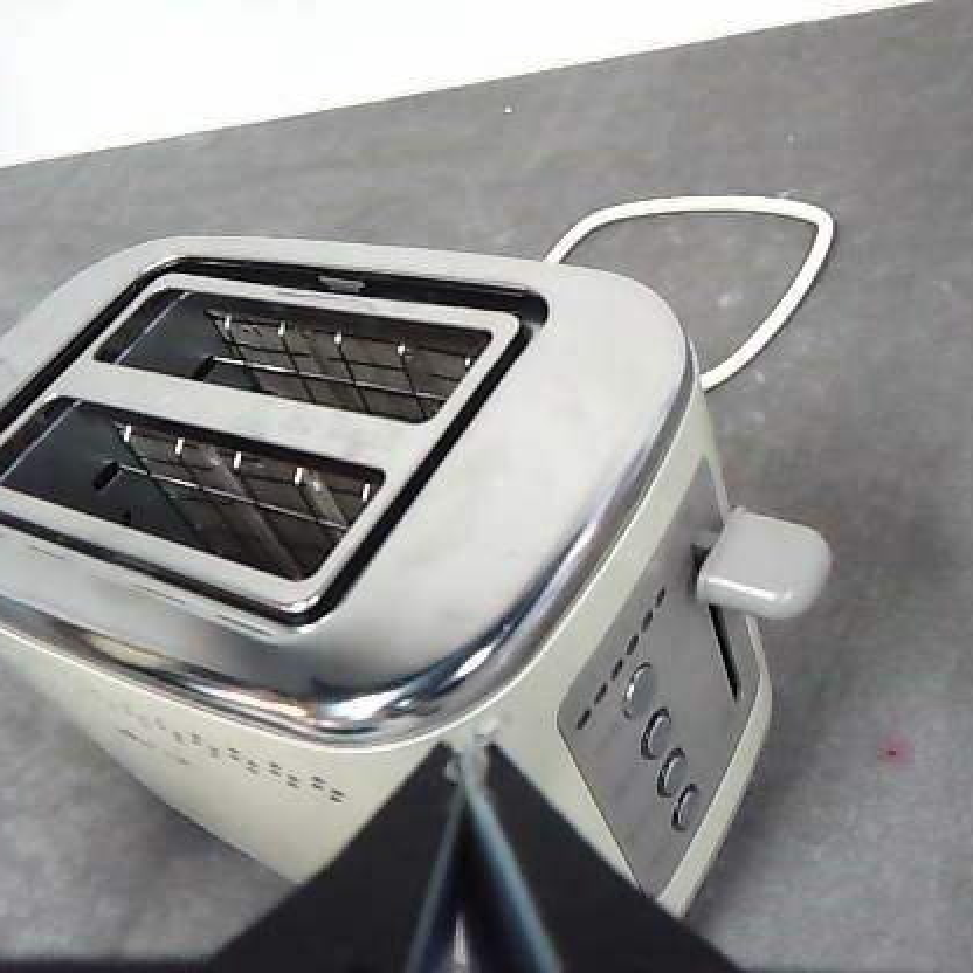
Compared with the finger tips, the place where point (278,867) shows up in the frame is lower.
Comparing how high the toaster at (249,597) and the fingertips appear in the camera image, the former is higher.
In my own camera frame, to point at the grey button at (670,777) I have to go down.
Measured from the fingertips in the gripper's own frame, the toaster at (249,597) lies 5.4 cm to the left, 2.4 cm down and 10.8 cm forward.
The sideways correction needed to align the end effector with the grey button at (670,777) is 5.2 cm to the right.
